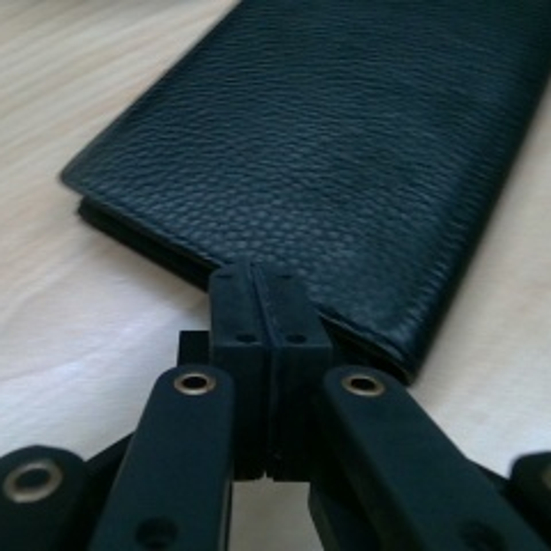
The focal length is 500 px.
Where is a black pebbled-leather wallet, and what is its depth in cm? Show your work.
Position in the image: (308, 154)
Edges: (189, 52), (496, 193)
Span in the image = √((496 - 189)² + (193 - 52)²) = 338 px
Real span ≈ 10.0 cm
Distance from the camera = focal length × real span / span in the image = 500 × 10.0 / 338 = 14.8 cm
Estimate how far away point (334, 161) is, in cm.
13.2
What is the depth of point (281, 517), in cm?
9.8
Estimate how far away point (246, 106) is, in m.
0.147
